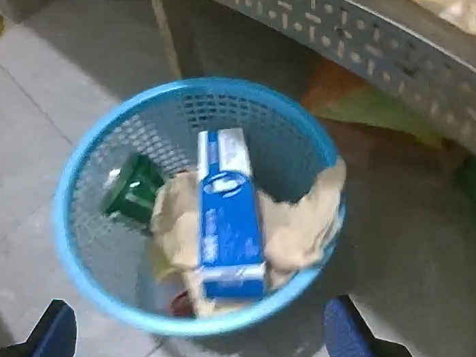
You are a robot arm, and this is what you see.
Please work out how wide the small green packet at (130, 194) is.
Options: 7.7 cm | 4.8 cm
4.8 cm
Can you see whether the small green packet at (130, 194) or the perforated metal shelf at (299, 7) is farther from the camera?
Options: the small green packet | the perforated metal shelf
the small green packet
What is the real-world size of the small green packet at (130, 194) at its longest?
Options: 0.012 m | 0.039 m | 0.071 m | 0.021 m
0.071 m
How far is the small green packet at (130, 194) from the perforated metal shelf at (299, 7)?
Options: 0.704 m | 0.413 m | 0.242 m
0.242 m
